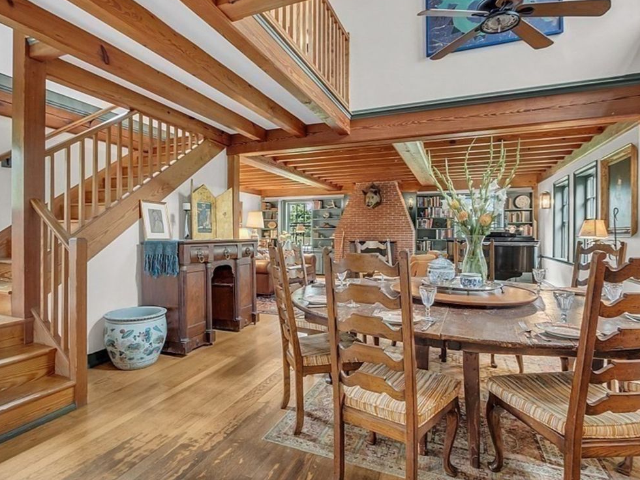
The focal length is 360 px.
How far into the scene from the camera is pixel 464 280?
243 cm

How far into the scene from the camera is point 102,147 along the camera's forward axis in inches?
157

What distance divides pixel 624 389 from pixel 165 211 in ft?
12.2

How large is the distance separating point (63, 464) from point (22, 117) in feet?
7.16

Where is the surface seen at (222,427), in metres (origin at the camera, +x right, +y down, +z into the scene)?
(-0.57, 1.10, 2.09)

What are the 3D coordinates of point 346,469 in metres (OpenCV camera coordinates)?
(0.12, 1.11, 1.76)

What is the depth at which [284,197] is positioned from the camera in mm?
10956

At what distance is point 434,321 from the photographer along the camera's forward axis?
1.78 meters

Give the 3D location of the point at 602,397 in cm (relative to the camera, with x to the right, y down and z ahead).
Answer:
(105, 59, 139)

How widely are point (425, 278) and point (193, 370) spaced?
2.08 m

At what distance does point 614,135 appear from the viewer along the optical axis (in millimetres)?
4280

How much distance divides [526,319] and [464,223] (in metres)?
0.82

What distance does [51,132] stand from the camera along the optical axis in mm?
3702

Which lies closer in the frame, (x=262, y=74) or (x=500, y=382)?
(x=500, y=382)

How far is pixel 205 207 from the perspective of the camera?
4170mm

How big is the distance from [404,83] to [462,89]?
1.90 ft

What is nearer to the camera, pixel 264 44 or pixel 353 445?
pixel 353 445

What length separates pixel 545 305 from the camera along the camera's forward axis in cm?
224

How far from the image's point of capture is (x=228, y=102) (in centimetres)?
353

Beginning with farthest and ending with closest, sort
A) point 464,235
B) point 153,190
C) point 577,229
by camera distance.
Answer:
point 577,229
point 153,190
point 464,235

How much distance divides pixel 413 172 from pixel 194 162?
423 cm

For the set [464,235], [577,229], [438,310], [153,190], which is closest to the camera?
[438,310]

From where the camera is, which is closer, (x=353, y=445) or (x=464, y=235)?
(x=353, y=445)
